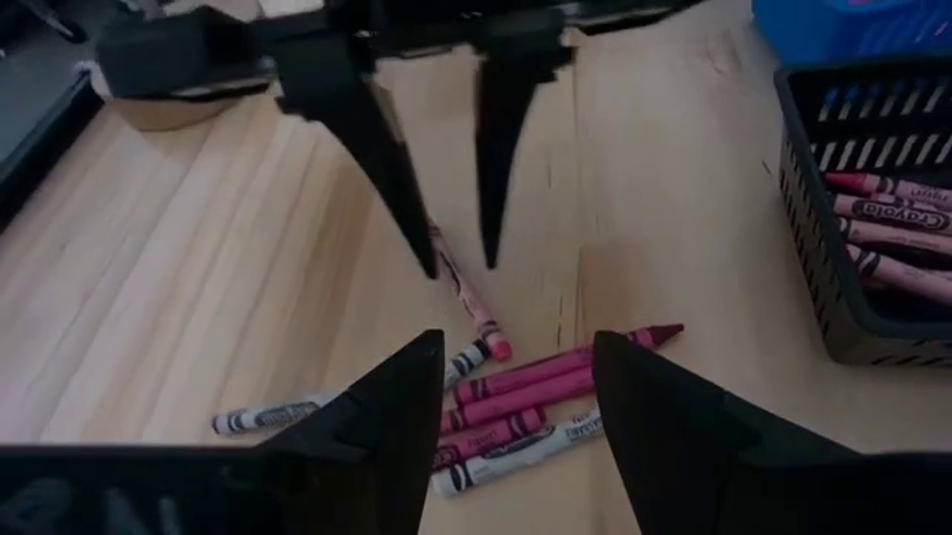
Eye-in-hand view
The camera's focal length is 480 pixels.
**Question:** I want to know how far the slim magenta crayon at pixel x=878, y=266 is from the camera. Roughly is fine.
**Answer:** 17 cm.

**Question:** How big a vertical shift, in the tool frame, aims the gripper at the silvery-grey crayon at pixel x=533, y=448? Roughly is fine.
**Answer:** Down by 6 cm.

**Question:** to get to the pink crayon at pixel x=494, y=436, which way does the gripper go and how far on each axis
Roughly is fine.
**Answer:** Left by 0 cm, down by 6 cm, forward by 5 cm.

**Question:** left/right + up/down from the gripper axis to the pinkish-red crayon at pixel x=573, y=358
Roughly is fine.
**Answer:** Right by 3 cm, down by 4 cm.

**Question:** How far ahead, along the approach direction, is the pinkish-red crayon at pixel x=573, y=358 from the gripper fingers? Roughly is fine.
**Answer:** 6 cm.

**Question:** side-to-side offset of the slim magenta crayon at pixel x=878, y=266 from fingertips
Roughly is fine.
**Answer:** Right by 13 cm.

